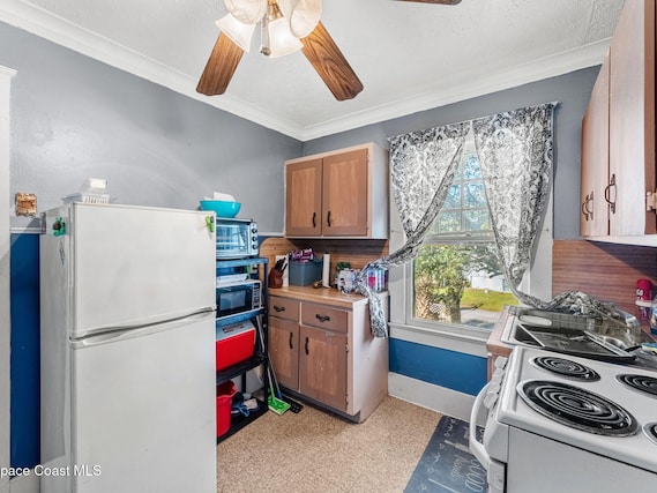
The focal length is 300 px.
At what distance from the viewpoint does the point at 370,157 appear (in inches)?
97.3

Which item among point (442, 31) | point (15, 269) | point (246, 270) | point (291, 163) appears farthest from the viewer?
point (291, 163)

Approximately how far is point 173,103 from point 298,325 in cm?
195

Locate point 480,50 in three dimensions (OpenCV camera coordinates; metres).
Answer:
(0.95, -1.24, 1.92)

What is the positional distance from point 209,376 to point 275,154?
211 centimetres

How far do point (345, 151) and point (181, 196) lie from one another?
1386 millimetres

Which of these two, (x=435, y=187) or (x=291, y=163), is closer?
(x=435, y=187)

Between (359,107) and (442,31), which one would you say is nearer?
(442,31)

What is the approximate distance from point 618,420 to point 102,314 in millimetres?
1831

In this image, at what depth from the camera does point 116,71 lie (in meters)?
1.82

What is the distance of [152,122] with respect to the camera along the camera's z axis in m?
2.01

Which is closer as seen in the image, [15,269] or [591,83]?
[15,269]

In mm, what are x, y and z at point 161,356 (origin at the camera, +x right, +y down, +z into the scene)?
(-832, 542, 1430)

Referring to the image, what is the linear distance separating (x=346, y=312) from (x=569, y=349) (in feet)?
4.18

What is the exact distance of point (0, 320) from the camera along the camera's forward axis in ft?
4.64

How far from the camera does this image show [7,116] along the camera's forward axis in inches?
56.1

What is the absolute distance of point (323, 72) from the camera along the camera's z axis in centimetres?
141

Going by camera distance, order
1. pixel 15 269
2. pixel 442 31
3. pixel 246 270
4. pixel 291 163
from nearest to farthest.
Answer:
pixel 15 269
pixel 442 31
pixel 246 270
pixel 291 163

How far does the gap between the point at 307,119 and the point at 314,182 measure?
695 millimetres

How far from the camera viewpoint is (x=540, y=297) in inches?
82.5

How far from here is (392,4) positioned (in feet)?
4.94

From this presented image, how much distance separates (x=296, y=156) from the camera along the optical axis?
10.5ft

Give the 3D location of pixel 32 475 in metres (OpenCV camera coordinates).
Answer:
(-1.59, 1.23, 1.52)
